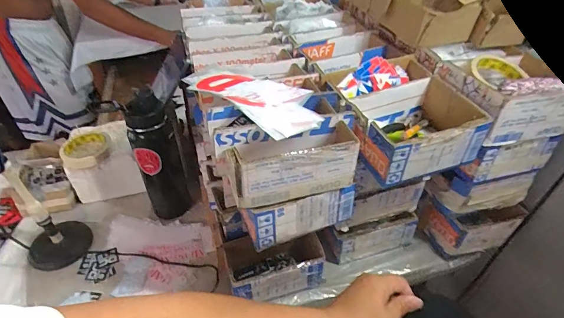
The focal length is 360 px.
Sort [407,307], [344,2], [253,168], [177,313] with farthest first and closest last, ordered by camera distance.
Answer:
[344,2] → [407,307] → [253,168] → [177,313]

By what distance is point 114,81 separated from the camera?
5.067 feet

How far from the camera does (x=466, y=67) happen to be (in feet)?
1.807

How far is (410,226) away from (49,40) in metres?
1.374

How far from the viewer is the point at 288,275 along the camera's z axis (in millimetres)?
569

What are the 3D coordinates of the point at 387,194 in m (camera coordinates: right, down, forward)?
(0.175, 0.058, 0.588)

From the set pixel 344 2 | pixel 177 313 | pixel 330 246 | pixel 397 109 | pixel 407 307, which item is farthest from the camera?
pixel 344 2

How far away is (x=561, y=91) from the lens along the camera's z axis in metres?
0.493

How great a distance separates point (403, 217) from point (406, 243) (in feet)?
0.227

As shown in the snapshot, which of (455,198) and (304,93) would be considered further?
(455,198)

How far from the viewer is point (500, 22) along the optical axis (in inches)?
22.40

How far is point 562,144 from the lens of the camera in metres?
0.567

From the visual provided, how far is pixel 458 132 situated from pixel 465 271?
38.8 cm

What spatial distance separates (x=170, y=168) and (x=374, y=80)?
1.359ft

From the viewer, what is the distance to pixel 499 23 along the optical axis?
569 millimetres

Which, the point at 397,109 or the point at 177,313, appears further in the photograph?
the point at 397,109

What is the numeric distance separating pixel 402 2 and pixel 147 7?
152.1cm

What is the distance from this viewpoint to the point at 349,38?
674mm

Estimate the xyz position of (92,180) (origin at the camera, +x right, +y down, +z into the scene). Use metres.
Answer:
(-0.408, 0.046, 0.767)

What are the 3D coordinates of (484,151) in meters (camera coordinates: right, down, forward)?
(0.292, -0.012, 0.514)

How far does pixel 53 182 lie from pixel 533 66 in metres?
0.975

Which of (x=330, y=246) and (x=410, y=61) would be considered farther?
(x=330, y=246)

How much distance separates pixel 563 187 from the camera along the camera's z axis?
59.4 centimetres
